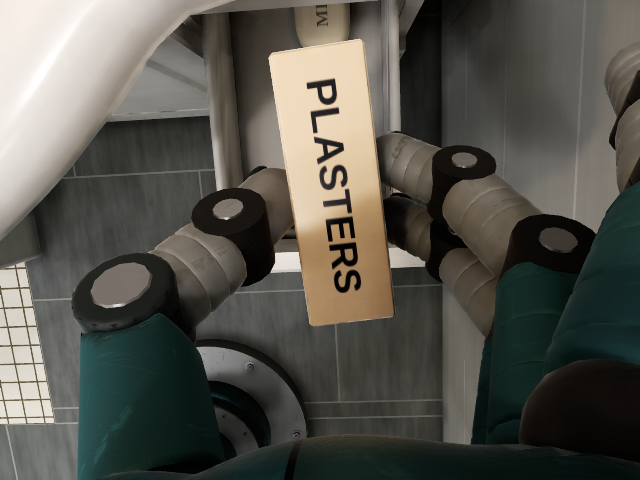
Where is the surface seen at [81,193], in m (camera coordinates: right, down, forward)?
(-0.580, -0.113, 1.082)

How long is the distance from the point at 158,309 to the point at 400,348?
3.529ft

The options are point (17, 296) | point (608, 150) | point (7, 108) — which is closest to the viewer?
point (7, 108)

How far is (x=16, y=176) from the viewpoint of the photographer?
16.4cm

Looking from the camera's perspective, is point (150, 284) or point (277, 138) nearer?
point (150, 284)

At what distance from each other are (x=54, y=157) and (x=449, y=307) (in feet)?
3.131

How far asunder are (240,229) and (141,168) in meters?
1.045

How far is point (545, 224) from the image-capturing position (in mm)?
95

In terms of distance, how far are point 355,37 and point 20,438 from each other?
4.520 feet

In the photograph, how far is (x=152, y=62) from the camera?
0.466m

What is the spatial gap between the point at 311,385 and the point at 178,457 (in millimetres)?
1126

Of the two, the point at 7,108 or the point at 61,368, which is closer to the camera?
the point at 7,108

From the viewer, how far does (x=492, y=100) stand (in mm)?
665

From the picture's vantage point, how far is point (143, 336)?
89 mm

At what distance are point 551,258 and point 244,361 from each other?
107.5cm

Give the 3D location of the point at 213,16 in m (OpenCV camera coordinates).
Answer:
(-0.095, -0.199, 0.397)

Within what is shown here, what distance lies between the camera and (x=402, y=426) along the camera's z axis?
3.789 feet

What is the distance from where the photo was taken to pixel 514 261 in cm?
9.2

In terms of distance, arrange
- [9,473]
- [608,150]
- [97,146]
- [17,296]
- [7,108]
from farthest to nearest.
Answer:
[9,473] > [17,296] > [97,146] > [608,150] > [7,108]

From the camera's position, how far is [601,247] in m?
0.063

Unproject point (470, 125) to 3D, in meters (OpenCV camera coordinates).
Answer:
(0.266, -0.202, 0.785)

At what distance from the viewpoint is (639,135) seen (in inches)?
3.26
